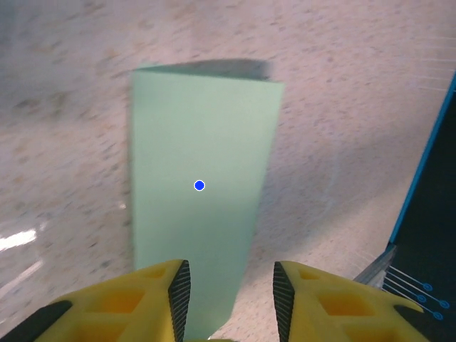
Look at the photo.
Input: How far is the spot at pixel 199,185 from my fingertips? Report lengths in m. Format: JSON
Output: {"answer_m": 0.092}
